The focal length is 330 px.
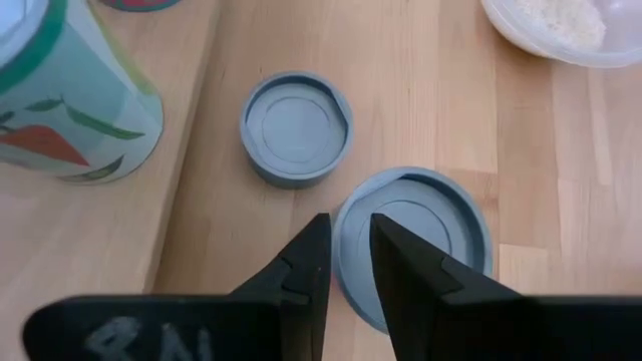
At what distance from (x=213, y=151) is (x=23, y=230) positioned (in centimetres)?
9.7

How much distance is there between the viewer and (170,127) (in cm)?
15.7

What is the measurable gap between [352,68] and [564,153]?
173 mm

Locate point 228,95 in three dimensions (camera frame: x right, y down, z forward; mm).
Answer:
(-61, -55, 214)

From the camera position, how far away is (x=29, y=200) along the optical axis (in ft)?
0.463

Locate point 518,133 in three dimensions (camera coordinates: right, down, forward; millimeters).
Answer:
(149, -34, 240)

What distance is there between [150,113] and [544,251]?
25.4 centimetres

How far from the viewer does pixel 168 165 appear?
15.3 cm

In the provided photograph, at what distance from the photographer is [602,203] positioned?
235 mm

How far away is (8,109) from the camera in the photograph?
8.2cm

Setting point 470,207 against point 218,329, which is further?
point 470,207

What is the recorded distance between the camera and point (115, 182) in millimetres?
148

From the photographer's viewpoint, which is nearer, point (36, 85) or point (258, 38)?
point (36, 85)

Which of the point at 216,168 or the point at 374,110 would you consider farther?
the point at 374,110

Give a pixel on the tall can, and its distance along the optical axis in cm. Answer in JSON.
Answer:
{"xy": [85, 105], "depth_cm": 10.1}

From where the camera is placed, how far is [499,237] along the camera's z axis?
217 millimetres

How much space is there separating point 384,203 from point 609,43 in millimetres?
250

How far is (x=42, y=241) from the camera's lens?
0.452ft
